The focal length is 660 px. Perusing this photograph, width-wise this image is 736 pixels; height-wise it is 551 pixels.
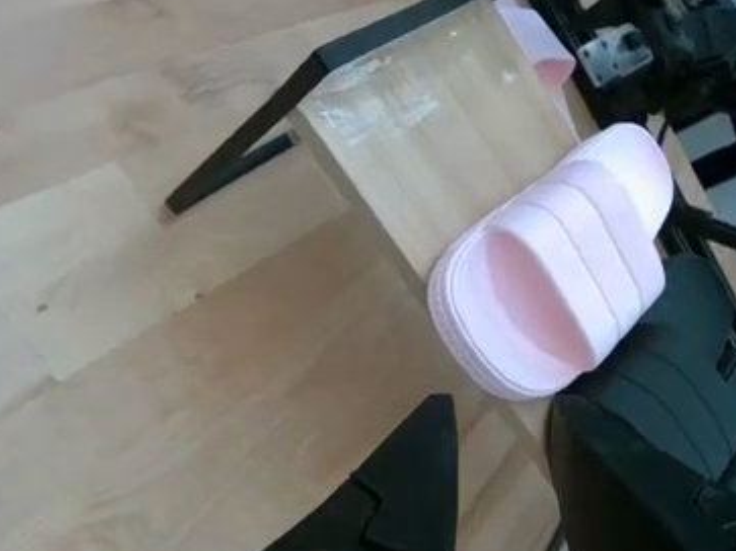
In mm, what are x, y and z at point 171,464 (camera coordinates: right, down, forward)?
(-109, 107, 379)

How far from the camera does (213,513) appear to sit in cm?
38.4

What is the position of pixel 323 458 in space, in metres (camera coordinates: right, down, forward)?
(-0.028, 0.121, 0.434)

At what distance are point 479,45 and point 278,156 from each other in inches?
6.44

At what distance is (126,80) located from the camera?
1.421ft

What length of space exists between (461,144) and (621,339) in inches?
5.62

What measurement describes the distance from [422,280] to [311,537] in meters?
0.272

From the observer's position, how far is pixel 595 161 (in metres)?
0.358

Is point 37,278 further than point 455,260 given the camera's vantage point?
Yes

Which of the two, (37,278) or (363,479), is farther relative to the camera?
(37,278)

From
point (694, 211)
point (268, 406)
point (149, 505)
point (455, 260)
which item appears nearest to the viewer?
point (455, 260)

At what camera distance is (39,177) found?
15.18 inches

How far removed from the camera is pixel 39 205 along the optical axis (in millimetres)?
382

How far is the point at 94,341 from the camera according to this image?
0.376 meters

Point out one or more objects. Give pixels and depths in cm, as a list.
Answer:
- shelf [440,136]: 36.8 cm

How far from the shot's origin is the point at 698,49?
2.160 ft

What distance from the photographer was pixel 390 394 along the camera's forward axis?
1.573 ft

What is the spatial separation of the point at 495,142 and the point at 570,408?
319 mm
